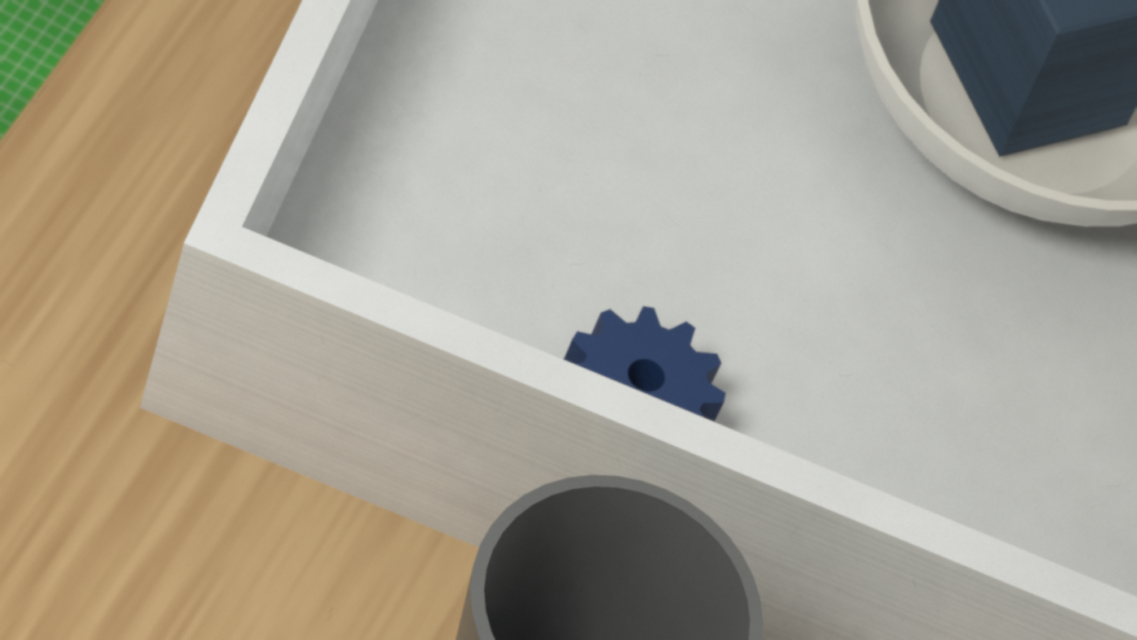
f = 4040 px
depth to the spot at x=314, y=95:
101 centimetres
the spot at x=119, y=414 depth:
101 centimetres
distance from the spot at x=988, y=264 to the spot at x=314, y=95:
20 centimetres
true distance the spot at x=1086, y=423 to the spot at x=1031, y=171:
8 centimetres
